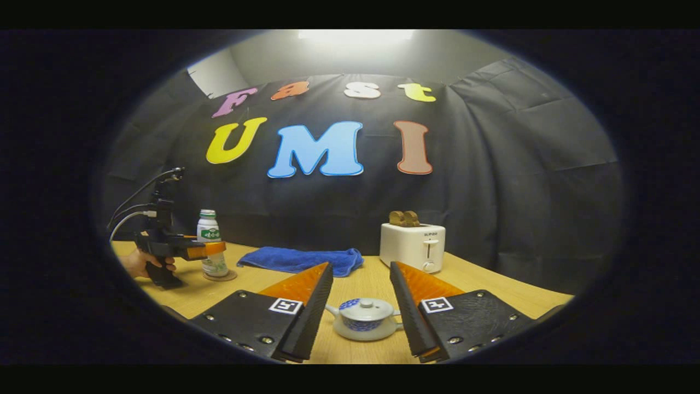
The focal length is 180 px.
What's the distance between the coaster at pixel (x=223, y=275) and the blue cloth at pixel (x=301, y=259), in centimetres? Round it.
22 centimetres
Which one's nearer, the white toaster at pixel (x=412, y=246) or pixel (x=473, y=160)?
the white toaster at pixel (x=412, y=246)
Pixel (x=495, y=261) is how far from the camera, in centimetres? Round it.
49 centimetres
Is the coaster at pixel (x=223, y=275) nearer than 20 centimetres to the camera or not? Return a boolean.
false
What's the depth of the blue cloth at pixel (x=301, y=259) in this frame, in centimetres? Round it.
47 centimetres
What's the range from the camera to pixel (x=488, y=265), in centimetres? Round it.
52 centimetres
